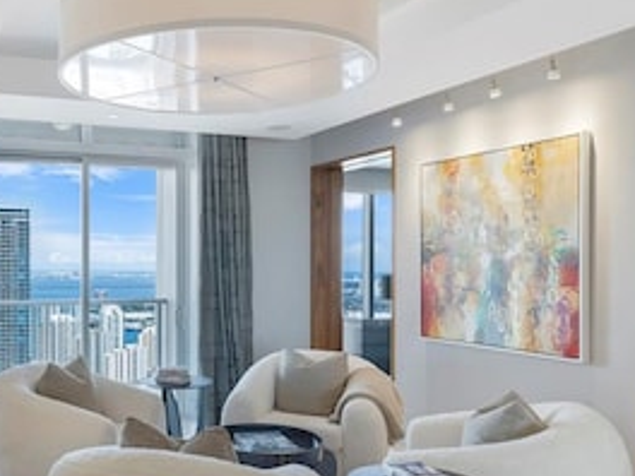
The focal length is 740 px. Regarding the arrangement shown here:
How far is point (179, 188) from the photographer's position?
6486mm

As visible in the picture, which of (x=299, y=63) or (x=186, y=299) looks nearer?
(x=299, y=63)

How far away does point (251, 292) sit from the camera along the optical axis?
654cm

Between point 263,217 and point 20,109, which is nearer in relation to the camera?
point 20,109

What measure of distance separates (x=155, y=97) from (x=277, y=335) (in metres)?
3.65

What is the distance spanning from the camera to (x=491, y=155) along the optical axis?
5.02m

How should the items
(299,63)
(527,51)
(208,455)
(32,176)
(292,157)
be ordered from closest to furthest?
(208,455) < (299,63) < (527,51) < (32,176) < (292,157)

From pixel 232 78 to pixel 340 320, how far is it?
413cm

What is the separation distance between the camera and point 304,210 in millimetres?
6908

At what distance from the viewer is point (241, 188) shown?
21.2ft

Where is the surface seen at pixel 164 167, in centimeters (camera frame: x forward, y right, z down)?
(644, -137, -63)

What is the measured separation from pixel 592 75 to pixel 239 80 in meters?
2.19

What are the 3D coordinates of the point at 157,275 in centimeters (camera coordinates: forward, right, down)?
(648, -145, 34)

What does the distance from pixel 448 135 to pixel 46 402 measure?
10.8 ft

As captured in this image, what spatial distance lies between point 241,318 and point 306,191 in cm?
135

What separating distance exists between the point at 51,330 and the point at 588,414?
417 centimetres

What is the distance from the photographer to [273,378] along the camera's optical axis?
4773 mm

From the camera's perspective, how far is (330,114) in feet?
18.1

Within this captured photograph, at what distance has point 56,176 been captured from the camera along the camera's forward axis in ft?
19.3

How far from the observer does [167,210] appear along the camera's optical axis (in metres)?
6.50

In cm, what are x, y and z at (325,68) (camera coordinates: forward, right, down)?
(317, 1, -70)

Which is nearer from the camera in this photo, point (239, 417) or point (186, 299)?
point (239, 417)

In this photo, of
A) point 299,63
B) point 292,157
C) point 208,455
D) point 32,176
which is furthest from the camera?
point 292,157
